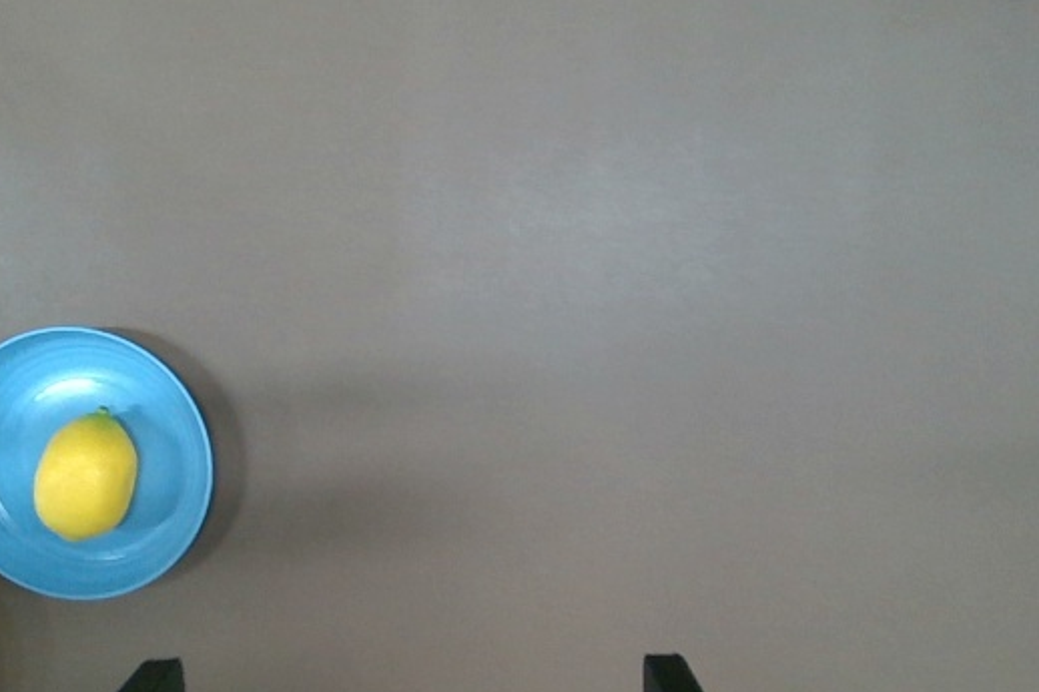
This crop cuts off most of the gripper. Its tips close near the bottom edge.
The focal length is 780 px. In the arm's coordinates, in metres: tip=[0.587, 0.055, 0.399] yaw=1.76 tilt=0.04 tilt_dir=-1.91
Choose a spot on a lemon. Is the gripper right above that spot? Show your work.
Lemon: pixel (87, 472)
Spot straight below the gripper: (465, 412)
Gap right in the image ≈ -0.249 m
Gap up in the image ≈ -0.030 m
Image right, in the arm's axes = (cos(yaw), sin(yaw)) = (cos(1.76), sin(1.76)) = (-0.188, 0.982)
Image up, in the arm's axes = (-sin(yaw), cos(yaw)) = (-0.982, -0.188)
Move = gap right * image right + gap up * image up = -0.249 * (-0.188, 0.982) + (-0.030) * (-0.982, -0.188) = (0.076, -0.239) m
Target = tip + move = (0.587, 0.055) + (0.076, -0.239) = (0.663, -0.184) m
Distance to move = sqrt(0.076^2 + (-0.239)^2) = 0.251 m
Lined up (within 0.02 m)? 0.251 >= 0.02, so no
